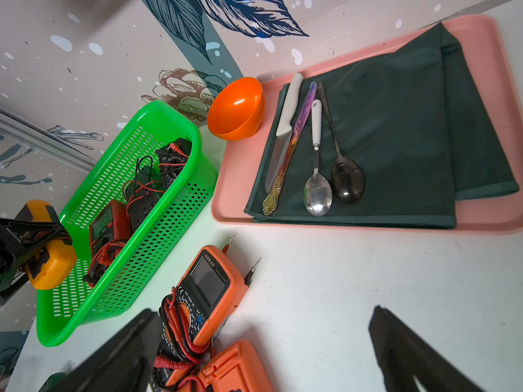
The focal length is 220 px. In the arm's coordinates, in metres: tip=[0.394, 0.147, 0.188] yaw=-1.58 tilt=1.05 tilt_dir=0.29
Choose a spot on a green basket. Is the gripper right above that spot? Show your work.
Green basket: pixel (145, 256)
Going straight down, the gripper lands at: (341, 323)
Error right in the image ≈ -0.279 m
Error up in the image ≈ 0.085 m
Image right, in the arm's axes = (cos(yaw), sin(yaw)) = (cos(-1.58), sin(-1.58)) = (-0.009, -1.000)
Image up, in the arm's axes = (-sin(yaw), cos(yaw)) = (1.000, -0.009)
Move = error right × image right + error up × image up = -0.279 × (-0.009, -1.000) + 0.085 × (1.000, -0.009) = (0.088, 0.278) m
Goal = tip + move = (0.394, 0.147) + (0.088, 0.278) = (0.482, 0.425) m
Length of the move = √(0.088² + 0.278²) = 0.292 m
Lined up (within 0.02 m)? 0.292 ≥ 0.02, so no
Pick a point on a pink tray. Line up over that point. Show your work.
Pink tray: pixel (500, 215)
Going straight down, the gripper lands at: (341, 323)
Error right in the image ≈ 0.158 m
Error up in the image ≈ 0.081 m
Image right, in the arm's axes = (cos(yaw), sin(yaw)) = (cos(-1.58), sin(-1.58)) = (-0.009, -1.000)
Image up, in the arm's axes = (-sin(yaw), cos(yaw)) = (1.000, -0.009)
Move = error right × image right + error up × image up = 0.158 × (-0.009, -1.000) + 0.081 × (1.000, -0.009) = (0.080, -0.159) m
Goal = tip + move = (0.394, 0.147) + (0.080, -0.159) = (0.474, -0.012) m
Length of the move = √(0.080² + (-0.159)²) = 0.178 m
Lined up to begin with (within 0.02 m)? 0.178 ≥ 0.02, so no
